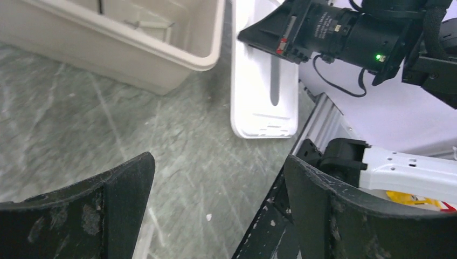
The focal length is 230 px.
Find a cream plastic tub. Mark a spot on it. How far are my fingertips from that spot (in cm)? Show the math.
Where the fingertips would meet: at (218, 158), depth ≈ 14.9 cm
Cream plastic tub: at (142, 44), depth ≈ 24.8 cm
Ahead = object depth − fingertip depth = 24.8 − 14.9 = 9.9 cm
Right of the fingertips ≈ -8.6 cm
Down from the fingertips ≈ -11.0 cm
Total distance = √(ahead² + right² + down²) = √(9.9² + (-8.6)² + (-11.0)²) = 17.1 cm
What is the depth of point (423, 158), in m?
0.354
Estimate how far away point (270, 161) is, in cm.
48.4
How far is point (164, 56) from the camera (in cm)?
26.3
